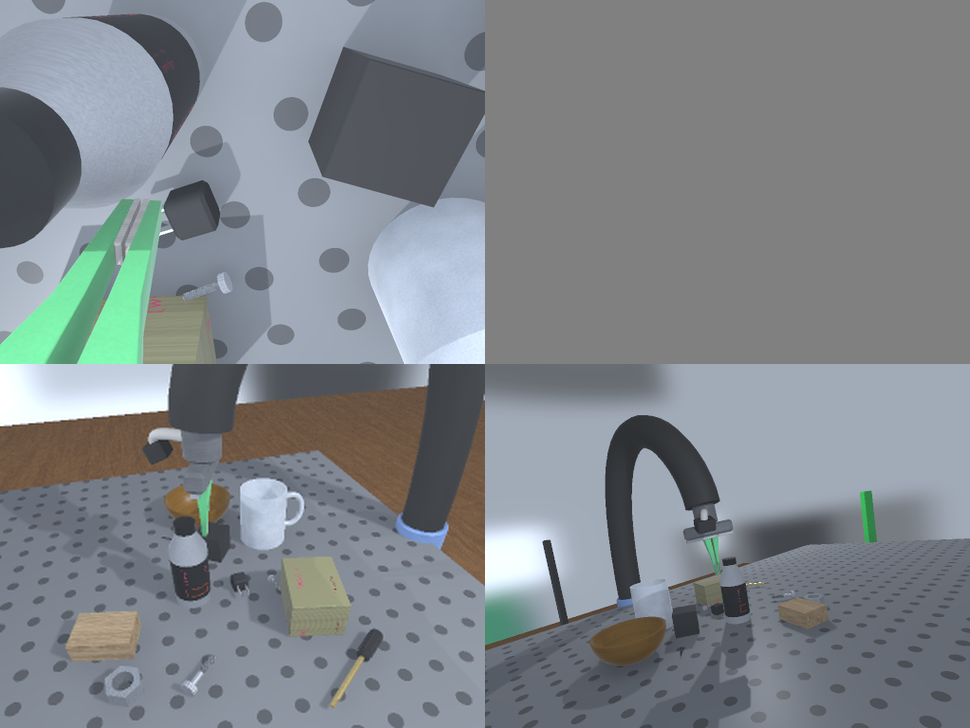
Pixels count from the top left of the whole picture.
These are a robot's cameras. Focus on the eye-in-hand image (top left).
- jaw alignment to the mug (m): 0.117 right and 0.051 down
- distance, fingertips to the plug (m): 0.090
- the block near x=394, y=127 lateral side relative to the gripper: right
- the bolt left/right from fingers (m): 0.014 right
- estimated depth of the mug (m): 0.161
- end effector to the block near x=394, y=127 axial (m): 0.050
